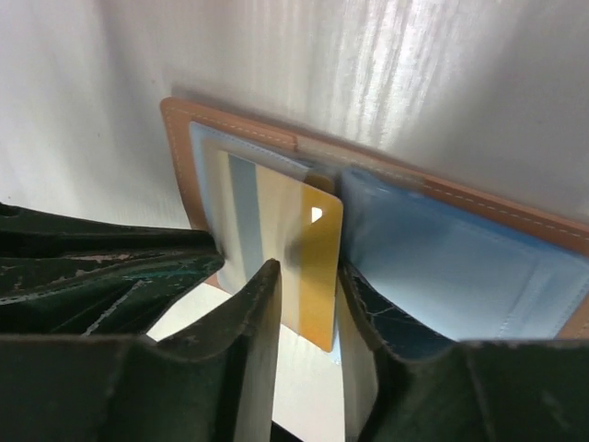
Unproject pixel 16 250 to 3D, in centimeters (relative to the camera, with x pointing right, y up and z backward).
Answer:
(-9.6, -1.0, -14.1)

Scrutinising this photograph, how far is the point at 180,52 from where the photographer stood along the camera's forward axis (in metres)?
0.142

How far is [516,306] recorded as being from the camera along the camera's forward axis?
0.121 m

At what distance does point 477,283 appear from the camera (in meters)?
0.123

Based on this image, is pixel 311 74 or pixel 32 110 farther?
pixel 32 110

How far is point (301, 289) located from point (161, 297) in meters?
0.063

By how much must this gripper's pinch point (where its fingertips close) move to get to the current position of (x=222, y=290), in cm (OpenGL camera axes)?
(-4.5, -2.1, -7.2)

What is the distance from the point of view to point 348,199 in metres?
0.130

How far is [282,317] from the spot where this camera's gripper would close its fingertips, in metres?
0.042

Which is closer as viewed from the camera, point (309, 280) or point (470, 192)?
point (470, 192)

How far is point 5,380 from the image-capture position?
0.033 metres

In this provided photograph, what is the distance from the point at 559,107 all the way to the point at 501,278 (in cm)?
5.3

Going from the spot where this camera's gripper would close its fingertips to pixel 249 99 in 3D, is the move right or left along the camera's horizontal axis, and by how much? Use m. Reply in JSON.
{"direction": "left", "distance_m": 0.020}

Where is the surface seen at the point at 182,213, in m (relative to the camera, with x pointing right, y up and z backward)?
(-0.055, 0.004, -0.198)

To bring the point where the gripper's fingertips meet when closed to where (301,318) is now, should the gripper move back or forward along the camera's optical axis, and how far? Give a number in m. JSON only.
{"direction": "forward", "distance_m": 0.023}

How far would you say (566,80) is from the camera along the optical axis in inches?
3.35

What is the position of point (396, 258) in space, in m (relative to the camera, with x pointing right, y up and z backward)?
(0.034, -0.013, -0.132)

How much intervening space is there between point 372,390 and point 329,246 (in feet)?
0.264

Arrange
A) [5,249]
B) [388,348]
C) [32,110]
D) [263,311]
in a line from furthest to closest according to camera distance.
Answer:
[32,110]
[5,249]
[263,311]
[388,348]

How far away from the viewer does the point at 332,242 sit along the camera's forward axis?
13.7 centimetres

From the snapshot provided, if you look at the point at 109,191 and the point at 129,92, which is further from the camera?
the point at 109,191

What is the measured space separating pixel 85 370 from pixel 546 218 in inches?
4.30

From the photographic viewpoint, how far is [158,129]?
0.566ft

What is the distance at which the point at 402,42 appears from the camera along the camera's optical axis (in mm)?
100

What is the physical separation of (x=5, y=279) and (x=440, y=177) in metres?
0.135

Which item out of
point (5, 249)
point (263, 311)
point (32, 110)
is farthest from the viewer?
point (32, 110)

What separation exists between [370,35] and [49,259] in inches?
4.94
